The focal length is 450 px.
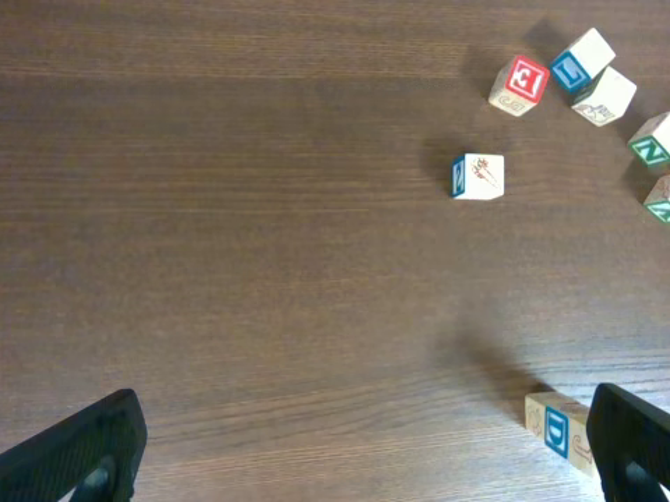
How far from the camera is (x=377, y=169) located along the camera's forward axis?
356 mm

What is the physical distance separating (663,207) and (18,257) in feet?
1.631

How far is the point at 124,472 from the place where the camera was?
9.1 cm

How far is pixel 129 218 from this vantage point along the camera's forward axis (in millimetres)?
338

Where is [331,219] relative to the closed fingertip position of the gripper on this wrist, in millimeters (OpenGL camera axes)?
(-9, 58, -256)

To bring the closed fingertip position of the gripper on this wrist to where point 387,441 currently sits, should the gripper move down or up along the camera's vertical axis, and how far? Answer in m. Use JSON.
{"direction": "down", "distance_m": 0.113}

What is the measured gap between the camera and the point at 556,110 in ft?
1.217

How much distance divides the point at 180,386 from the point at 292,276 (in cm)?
11.2

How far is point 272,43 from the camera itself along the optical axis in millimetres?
353

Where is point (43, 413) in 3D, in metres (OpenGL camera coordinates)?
(-0.201, -0.113, -0.327)

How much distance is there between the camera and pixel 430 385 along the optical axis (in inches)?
13.82

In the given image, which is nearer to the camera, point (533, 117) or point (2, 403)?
point (2, 403)

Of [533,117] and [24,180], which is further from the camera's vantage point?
[533,117]

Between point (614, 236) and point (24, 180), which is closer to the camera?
point (24, 180)

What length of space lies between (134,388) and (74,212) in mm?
132

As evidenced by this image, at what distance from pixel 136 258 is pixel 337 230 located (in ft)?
0.482

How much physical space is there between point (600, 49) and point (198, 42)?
1.027 ft

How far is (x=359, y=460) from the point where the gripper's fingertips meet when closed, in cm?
27.9

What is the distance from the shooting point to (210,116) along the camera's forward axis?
1.138 ft

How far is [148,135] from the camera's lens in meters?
0.342

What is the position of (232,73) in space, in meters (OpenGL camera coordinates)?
(-0.077, 0.135, -0.350)

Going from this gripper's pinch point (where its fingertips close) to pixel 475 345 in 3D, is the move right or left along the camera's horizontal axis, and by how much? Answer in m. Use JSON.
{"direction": "right", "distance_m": 0.106}

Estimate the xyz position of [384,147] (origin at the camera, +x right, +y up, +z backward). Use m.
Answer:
(0.040, 0.082, -0.357)

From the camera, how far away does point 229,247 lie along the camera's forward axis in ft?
1.126

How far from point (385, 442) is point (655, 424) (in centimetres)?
30.0
